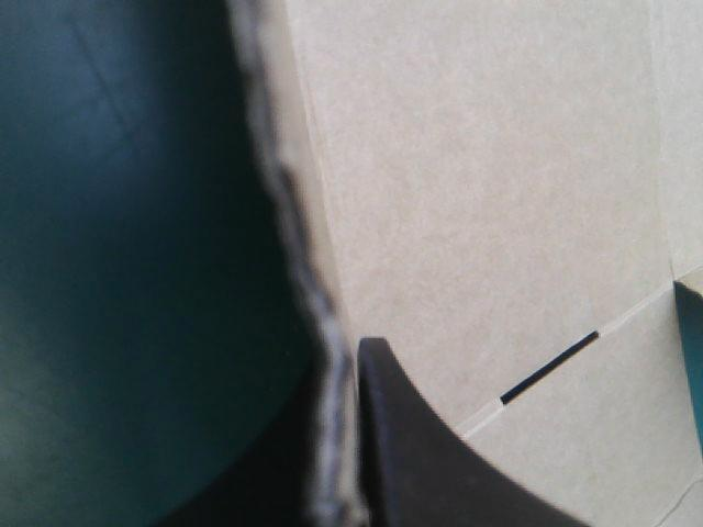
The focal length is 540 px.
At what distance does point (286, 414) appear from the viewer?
86 millimetres

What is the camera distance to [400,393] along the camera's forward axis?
0.09m

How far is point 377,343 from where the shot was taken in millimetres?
111

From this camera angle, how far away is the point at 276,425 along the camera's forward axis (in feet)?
0.27

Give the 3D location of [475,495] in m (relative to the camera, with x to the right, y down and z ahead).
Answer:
(0.015, 0.030, 0.063)

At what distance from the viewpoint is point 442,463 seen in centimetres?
7.1

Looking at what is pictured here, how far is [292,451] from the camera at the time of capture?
0.07m

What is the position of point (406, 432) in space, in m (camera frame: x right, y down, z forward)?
(0.009, 0.029, 0.079)

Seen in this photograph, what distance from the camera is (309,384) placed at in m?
0.09

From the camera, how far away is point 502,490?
0.06 m

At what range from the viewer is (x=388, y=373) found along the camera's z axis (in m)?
0.10

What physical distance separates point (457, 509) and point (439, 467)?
0.01 meters

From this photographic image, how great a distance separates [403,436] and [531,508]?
0.073 feet

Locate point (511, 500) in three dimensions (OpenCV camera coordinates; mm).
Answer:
(19, 30, 62)
